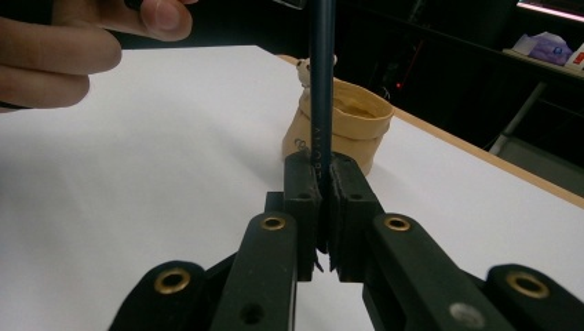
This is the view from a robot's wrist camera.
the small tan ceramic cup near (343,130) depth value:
0.228 meters
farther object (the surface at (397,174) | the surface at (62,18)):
The surface at (397,174)
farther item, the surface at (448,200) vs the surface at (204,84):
The surface at (204,84)
